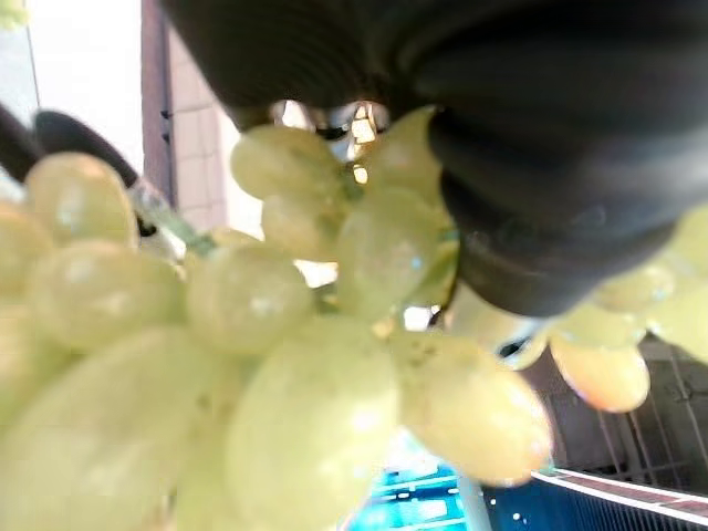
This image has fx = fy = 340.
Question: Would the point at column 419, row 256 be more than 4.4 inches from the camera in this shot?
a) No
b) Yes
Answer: a

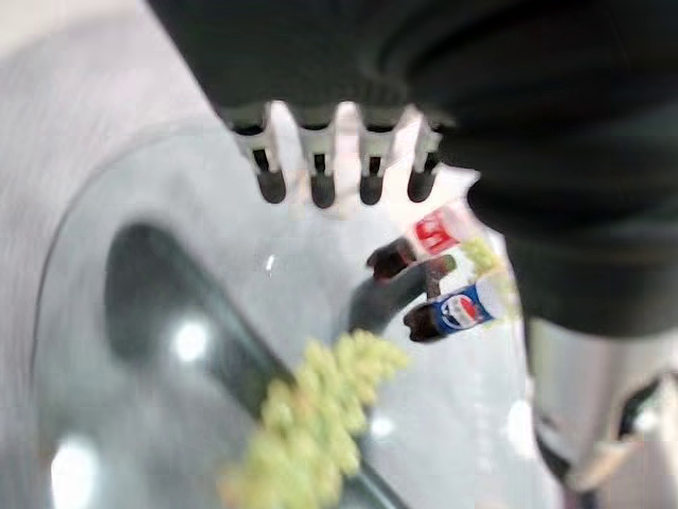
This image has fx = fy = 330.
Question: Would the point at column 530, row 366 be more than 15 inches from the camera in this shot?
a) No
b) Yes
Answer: a

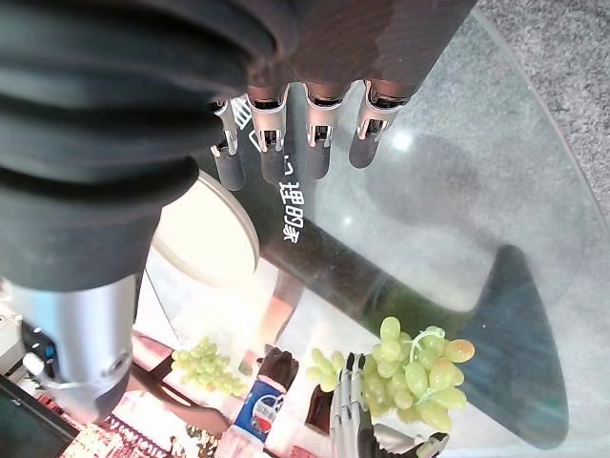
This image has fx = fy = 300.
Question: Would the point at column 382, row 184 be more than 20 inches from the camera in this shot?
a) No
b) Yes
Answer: a

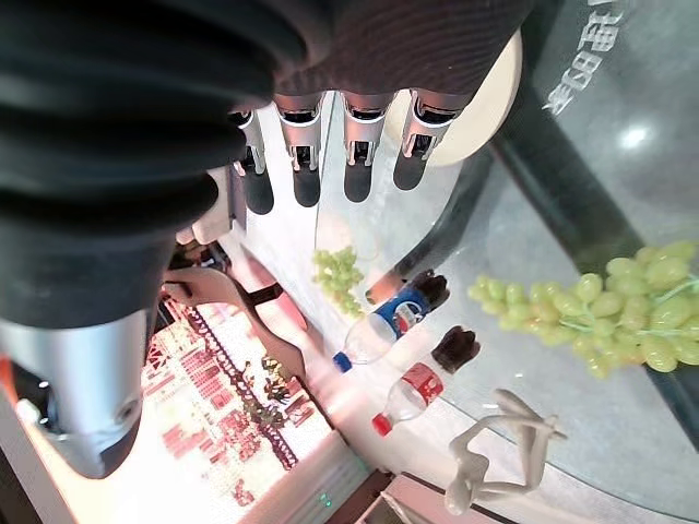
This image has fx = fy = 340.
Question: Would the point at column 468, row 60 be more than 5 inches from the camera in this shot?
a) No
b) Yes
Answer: a

